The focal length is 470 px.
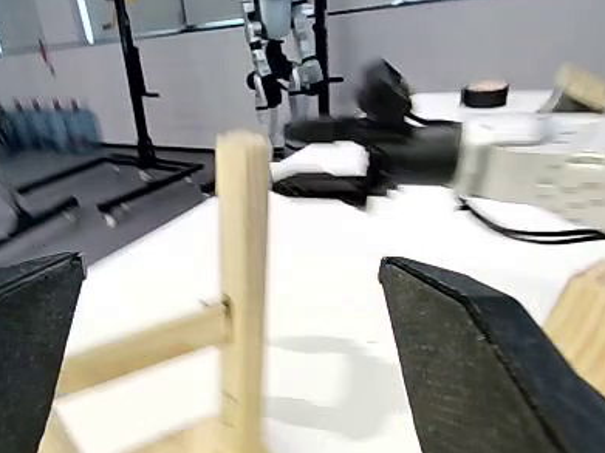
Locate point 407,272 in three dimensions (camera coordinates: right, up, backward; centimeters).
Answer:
(2.0, -0.9, -9.3)

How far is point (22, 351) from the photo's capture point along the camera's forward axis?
70 mm

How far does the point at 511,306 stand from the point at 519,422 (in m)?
0.019

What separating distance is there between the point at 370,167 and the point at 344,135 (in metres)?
0.049

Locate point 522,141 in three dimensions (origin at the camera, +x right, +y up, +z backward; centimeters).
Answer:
(14.2, 5.5, -32.9)

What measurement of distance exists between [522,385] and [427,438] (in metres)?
0.027

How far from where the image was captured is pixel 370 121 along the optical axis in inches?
14.46

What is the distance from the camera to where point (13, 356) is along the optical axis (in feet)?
0.220

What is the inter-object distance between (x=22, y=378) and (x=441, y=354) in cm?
6.7

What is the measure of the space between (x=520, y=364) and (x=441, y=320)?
0.64 inches

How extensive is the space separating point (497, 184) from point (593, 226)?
6.1cm

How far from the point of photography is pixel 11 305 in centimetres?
6.7

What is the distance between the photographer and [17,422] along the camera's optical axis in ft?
0.223

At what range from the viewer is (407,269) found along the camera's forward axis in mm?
94

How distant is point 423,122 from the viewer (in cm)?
36.1

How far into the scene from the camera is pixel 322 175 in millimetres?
369

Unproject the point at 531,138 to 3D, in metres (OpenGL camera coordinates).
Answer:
(0.147, 0.057, -0.328)

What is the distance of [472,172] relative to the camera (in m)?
0.346
